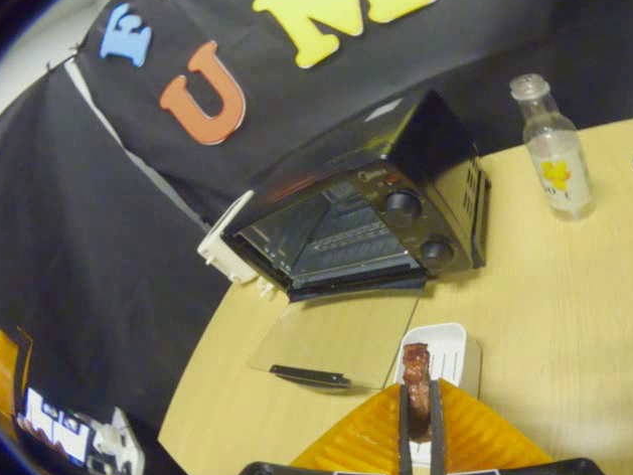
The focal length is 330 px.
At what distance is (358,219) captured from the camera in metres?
0.543

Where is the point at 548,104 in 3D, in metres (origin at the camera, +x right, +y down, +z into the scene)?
(0.208, -0.155, 0.227)

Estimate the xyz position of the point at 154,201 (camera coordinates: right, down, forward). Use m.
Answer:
(-0.543, -0.136, 0.966)

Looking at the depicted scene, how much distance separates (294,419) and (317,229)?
0.379 m

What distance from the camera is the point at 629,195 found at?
0.248 metres

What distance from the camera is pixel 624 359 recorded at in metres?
0.151

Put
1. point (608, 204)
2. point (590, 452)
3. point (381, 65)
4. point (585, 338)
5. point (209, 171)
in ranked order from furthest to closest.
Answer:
1. point (209, 171)
2. point (381, 65)
3. point (608, 204)
4. point (585, 338)
5. point (590, 452)

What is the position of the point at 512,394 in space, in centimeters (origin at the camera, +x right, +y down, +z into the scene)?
(15.9, 15.6, 20.9)

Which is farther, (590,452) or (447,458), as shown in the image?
(590,452)

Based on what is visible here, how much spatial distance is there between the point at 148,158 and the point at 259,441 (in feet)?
3.211

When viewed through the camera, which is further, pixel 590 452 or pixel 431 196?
pixel 431 196

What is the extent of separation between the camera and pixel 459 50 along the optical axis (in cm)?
46.8

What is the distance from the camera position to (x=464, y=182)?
364 mm

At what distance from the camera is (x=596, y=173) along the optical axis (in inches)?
12.23

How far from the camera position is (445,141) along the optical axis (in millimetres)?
363

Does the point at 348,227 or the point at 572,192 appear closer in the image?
the point at 572,192

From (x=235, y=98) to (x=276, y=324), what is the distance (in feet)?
1.984

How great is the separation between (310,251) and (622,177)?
20.24 inches

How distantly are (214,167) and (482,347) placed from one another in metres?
0.869

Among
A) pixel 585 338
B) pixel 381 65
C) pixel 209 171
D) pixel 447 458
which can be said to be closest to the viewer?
pixel 447 458

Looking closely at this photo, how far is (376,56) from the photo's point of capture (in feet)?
1.788

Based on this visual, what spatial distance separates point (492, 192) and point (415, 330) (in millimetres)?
293

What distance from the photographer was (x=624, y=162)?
28.3 centimetres
